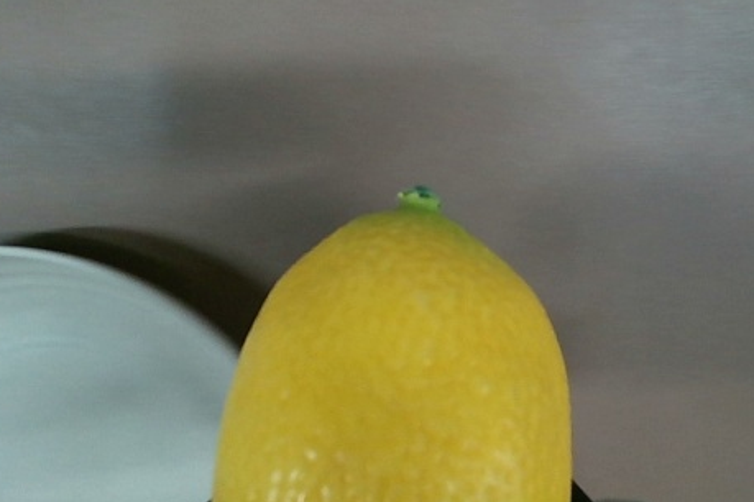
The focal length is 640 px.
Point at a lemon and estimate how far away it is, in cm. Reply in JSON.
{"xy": [395, 461], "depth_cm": 9.5}
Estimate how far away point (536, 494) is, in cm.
10.1
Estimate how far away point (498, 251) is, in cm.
20.2
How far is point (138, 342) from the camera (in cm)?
20.9
